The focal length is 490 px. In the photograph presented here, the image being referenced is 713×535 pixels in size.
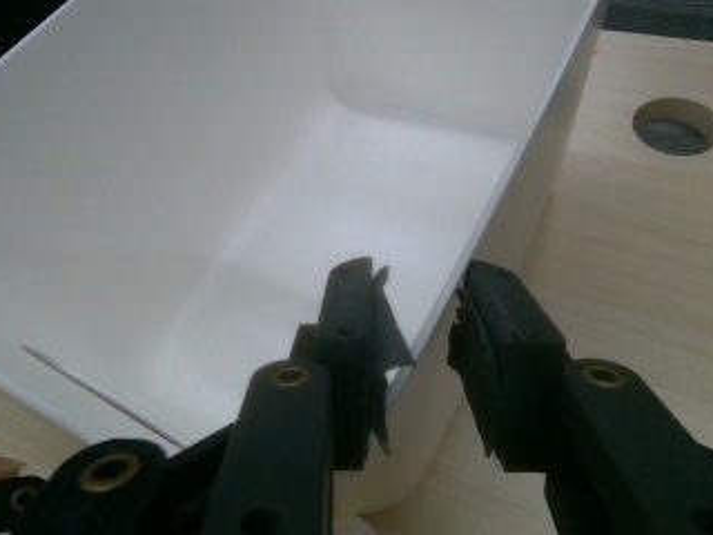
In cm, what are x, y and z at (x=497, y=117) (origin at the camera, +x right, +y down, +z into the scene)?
(8.7, -9.2, 29.2)

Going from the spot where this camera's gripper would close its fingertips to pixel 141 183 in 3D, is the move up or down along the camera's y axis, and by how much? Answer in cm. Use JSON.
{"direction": "up", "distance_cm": 5.0}

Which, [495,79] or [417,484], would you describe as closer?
[417,484]

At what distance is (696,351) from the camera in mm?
223

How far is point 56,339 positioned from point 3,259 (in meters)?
0.045

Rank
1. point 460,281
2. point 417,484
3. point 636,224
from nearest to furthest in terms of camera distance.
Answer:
point 460,281, point 417,484, point 636,224

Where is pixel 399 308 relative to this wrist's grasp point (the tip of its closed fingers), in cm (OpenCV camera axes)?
(1.0, 1.5, 14.4)

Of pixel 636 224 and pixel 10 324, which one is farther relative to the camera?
pixel 636 224

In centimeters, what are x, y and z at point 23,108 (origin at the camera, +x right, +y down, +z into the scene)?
(-13.8, -6.6, 20.5)

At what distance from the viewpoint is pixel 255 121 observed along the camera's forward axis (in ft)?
0.984

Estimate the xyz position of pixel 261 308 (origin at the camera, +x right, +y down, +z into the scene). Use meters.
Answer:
(-0.052, 0.023, 0.270)

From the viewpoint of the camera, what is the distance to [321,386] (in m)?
0.068

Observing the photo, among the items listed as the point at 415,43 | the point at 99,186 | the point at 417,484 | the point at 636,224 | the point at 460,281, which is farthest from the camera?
the point at 415,43

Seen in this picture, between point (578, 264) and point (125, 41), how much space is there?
251mm

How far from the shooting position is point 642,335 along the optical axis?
0.757 ft

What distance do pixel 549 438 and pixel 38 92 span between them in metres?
0.234

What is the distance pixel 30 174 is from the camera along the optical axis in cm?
21.4

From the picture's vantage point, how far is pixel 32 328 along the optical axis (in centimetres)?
22.7

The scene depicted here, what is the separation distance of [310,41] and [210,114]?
8.7cm

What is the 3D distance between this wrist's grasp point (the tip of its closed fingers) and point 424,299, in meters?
0.147

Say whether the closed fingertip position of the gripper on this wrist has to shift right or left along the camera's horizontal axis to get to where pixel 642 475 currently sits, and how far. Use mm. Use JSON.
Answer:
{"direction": "right", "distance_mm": 18}

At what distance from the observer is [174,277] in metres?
0.276

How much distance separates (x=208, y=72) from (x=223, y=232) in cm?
9.0

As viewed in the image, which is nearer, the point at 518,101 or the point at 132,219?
the point at 132,219

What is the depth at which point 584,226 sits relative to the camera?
266 mm

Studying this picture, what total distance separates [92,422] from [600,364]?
0.143 meters

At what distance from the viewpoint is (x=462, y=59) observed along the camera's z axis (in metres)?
0.279
